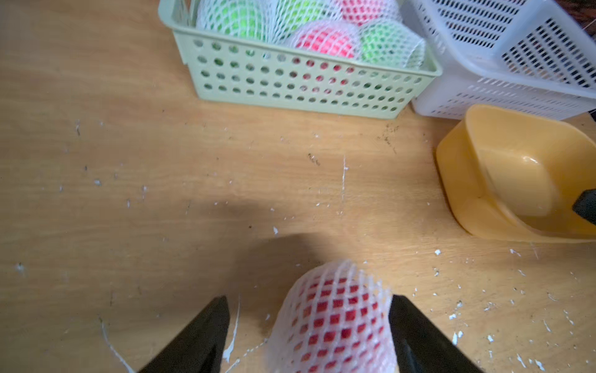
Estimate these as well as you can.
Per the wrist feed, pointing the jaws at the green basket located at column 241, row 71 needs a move up.
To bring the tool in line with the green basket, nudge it left.
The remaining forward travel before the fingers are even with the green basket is seventeen centimetres.
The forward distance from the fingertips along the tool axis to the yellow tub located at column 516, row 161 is twenty-six centimetres.
